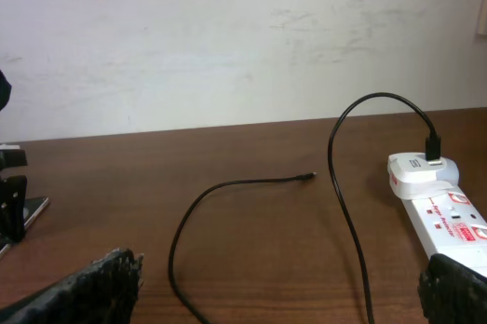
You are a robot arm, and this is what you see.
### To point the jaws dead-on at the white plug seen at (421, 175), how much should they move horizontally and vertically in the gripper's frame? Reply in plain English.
You'd move 15.0 cm to the right and 8.6 cm down.

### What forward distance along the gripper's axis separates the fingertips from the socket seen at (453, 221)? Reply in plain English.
Around 17.9 cm forward.

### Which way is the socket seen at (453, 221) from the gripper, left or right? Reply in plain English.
Right, I think.

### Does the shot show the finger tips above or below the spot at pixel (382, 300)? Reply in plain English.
The finger tips appear above the spot at pixel (382, 300) in the shot.

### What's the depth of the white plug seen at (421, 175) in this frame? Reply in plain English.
It's 33.0 cm away.

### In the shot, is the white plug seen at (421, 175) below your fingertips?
No.

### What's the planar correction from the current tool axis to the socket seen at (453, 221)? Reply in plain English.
Aligning the claw with the socket seen at (453, 221) in the tool frame takes 17.1 cm to the right and 11.5 cm down.

